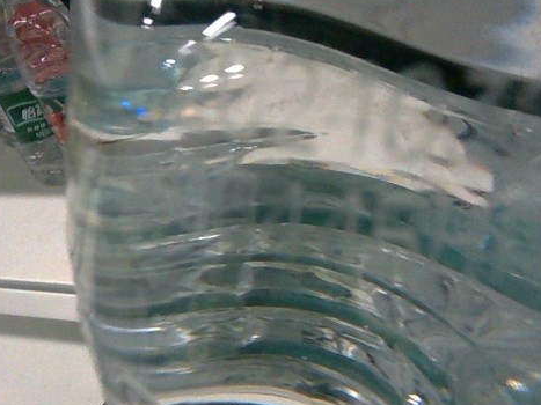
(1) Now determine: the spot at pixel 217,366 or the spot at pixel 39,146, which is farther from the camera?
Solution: the spot at pixel 39,146
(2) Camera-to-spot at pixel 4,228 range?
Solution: about 45.4 cm
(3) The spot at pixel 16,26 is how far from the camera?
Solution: about 36.3 cm
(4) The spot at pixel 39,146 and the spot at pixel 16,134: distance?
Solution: about 2.4 cm
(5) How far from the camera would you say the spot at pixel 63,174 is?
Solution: about 48.0 cm
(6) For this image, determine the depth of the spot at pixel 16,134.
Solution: about 44.4 cm
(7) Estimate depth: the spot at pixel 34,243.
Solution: about 43.1 cm
